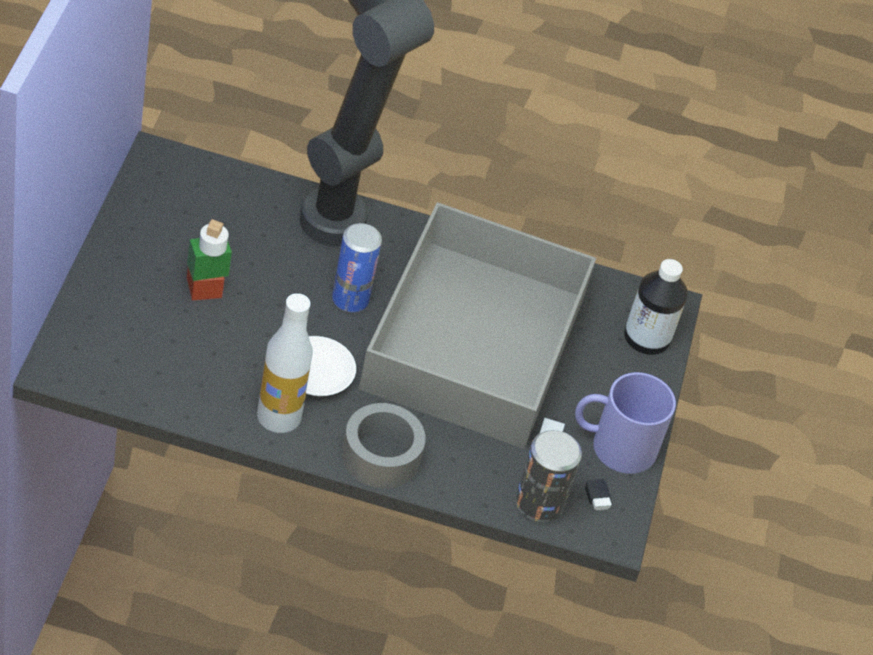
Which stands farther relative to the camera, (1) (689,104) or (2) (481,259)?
(1) (689,104)

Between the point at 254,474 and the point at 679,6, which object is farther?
the point at 679,6

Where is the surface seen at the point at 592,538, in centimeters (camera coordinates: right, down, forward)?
(20.6, 27.9, 297.8)

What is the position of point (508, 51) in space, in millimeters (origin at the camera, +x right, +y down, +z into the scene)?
(156, -595, 4852)

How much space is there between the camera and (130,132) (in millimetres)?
3279

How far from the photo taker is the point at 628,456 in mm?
3032

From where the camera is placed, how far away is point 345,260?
309.5 centimetres

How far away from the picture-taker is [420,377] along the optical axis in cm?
302.3

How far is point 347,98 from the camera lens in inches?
120.23

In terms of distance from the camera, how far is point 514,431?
3.041 metres

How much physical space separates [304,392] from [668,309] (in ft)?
1.753

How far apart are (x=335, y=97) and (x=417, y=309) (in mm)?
1562

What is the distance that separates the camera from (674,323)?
316.7 centimetres

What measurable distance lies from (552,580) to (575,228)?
0.863 meters

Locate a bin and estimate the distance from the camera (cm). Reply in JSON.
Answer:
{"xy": [477, 324], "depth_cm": 318.8}

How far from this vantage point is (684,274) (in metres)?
4.501

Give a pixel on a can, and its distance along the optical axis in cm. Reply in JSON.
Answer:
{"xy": [356, 267], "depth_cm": 309.4}

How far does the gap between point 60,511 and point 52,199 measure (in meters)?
0.833

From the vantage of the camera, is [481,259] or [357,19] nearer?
[357,19]
